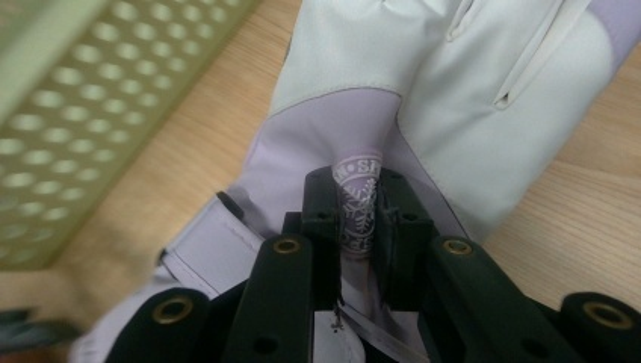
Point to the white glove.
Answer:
[483, 114]

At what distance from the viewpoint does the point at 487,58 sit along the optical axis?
0.10 metres

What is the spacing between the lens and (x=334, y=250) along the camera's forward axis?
0.248 feet

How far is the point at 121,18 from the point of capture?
0.565 ft

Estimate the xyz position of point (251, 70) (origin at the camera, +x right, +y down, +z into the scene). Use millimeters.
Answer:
(-48, -78, 230)

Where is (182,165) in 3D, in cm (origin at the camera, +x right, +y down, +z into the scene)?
(-9.2, -1.0, 21.9)

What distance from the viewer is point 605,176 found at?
0.530 ft

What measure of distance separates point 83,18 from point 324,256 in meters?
0.17

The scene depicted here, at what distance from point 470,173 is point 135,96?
196 mm

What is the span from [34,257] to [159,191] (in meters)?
0.09

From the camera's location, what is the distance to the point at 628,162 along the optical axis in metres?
0.16

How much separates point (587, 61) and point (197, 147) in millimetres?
204

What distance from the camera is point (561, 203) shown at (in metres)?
0.16

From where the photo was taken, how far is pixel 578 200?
0.16 meters

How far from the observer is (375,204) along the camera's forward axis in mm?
89

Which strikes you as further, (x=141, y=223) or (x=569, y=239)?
(x=141, y=223)

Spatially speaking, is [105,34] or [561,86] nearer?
[561,86]

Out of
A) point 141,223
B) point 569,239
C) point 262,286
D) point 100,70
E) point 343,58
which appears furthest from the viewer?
point 141,223
